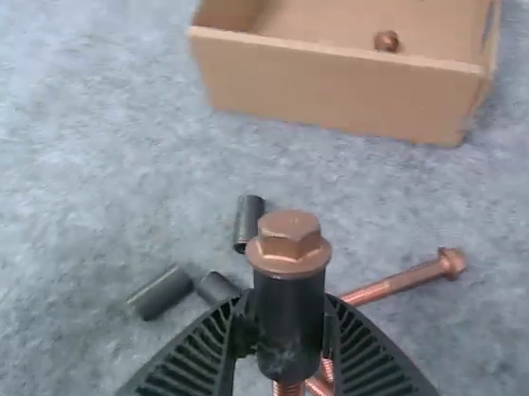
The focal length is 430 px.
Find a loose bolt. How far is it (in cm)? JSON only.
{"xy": [403, 277], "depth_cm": 24.4}
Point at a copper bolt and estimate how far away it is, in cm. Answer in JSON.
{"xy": [289, 242], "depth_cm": 10.3}
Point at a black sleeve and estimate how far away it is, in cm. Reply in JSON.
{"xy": [286, 314], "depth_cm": 11.3}
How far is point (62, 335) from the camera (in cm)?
24.8
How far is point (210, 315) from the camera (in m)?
0.114
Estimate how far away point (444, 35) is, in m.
0.357
